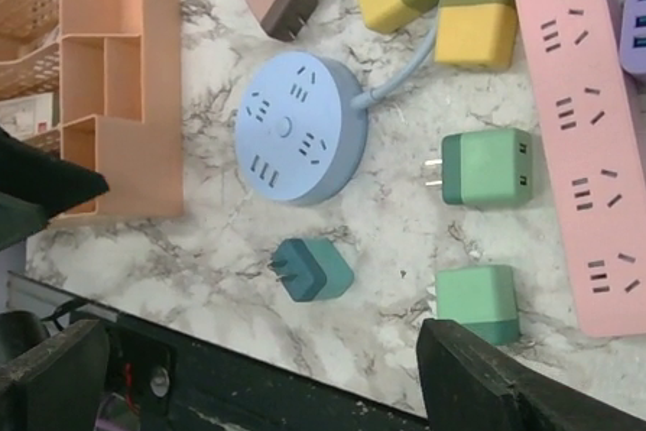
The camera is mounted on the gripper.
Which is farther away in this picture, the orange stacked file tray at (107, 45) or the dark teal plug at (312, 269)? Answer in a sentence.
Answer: Of the orange stacked file tray at (107, 45) and the dark teal plug at (312, 269), the more distant from the viewpoint is the orange stacked file tray.
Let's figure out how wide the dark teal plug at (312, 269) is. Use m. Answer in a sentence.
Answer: The breadth of the dark teal plug at (312, 269) is about 0.049 metres.
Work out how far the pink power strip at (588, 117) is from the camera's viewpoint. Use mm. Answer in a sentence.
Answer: The camera sees the pink power strip at (588, 117) at a depth of 310 millimetres.
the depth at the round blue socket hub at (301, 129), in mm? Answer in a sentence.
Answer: Looking through the camera, the round blue socket hub at (301, 129) is about 442 millimetres away.
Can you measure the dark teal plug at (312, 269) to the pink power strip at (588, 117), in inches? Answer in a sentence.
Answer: The direct distance between the dark teal plug at (312, 269) and the pink power strip at (588, 117) works out to 7.5 inches.
